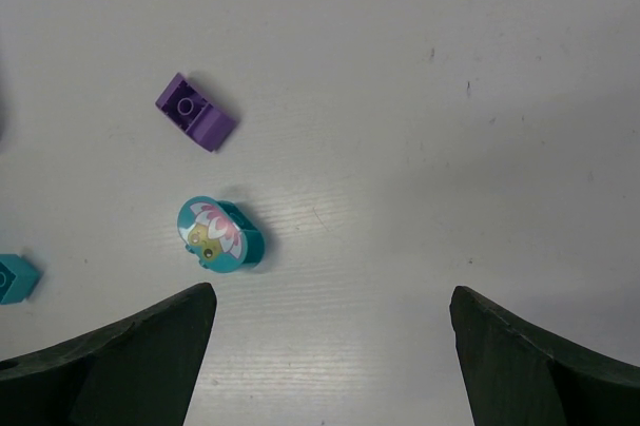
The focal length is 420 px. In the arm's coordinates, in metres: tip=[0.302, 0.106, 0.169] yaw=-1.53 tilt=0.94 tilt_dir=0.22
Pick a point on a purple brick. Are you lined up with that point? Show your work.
Purple brick: pixel (197, 112)
Where the gripper would land if it went straight down: (392, 278)
Gap right in the image ~ -0.144 m
Gap up in the image ~ 0.125 m
Image right, in the arm's axes = (cos(yaw), sin(yaw)) = (cos(-1.53), sin(-1.53)) = (0.041, -0.999)
Image up, in the arm's axes = (-sin(yaw), cos(yaw)) = (0.999, 0.041)
Move = gap right * image right + gap up * image up = -0.144 * (0.041, -0.999) + 0.125 * (0.999, 0.041) = (0.119, 0.149) m
New position = tip + move = (0.302, 0.106) + (0.119, 0.149) = (0.421, 0.255) m
Distance to move = sqrt(0.119**2 + 0.149**2) = 0.191 m
Lined up (within 0.02 m)? 0.191 >= 0.02, so no
